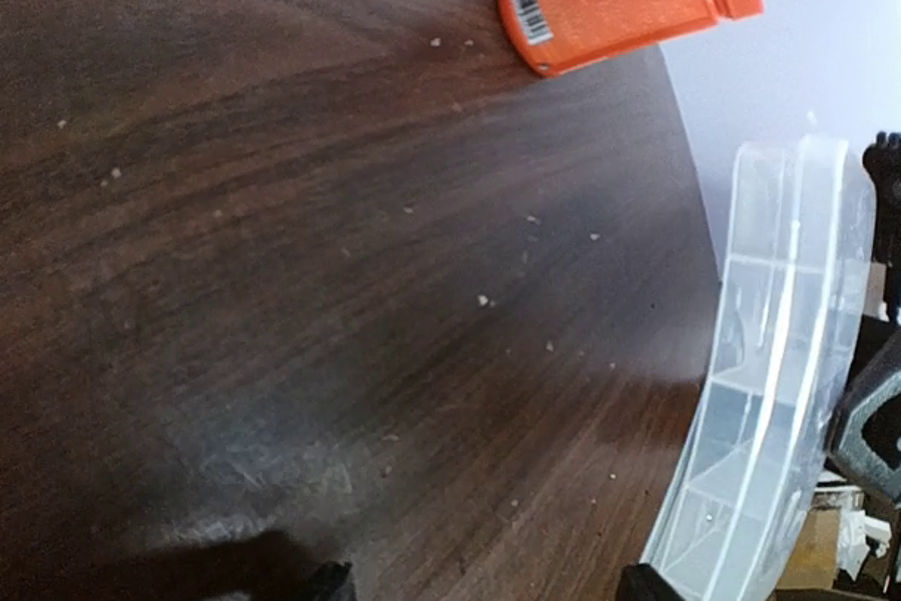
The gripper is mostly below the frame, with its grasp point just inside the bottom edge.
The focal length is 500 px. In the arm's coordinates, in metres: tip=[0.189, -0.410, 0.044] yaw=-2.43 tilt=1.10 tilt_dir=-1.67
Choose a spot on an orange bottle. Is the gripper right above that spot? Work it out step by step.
Orange bottle: at (573, 15)
Spot straight below the gripper: (375, 565)
Gap right in the picture ~ 0.047 m
Gap up in the picture ~ 0.196 m
Picture right, in the arm's axes = (cos(yaw), sin(yaw)) = (cos(-2.43), sin(-2.43)) = (-0.757, -0.653)
Picture up, in the arm's axes = (-sin(yaw), cos(yaw)) = (0.653, -0.757)
Move = gap right * picture right + gap up * picture up = 0.047 * (-0.757, -0.653) + 0.196 * (0.653, -0.757) = (0.092, -0.179) m
New position = tip + move = (0.189, -0.410) + (0.092, -0.179) = (0.281, -0.589) m
Length of the move = sqrt(0.092**2 + (-0.179)**2) = 0.201 m
Lined up (within 0.02 m)? 0.201 >= 0.02, so no
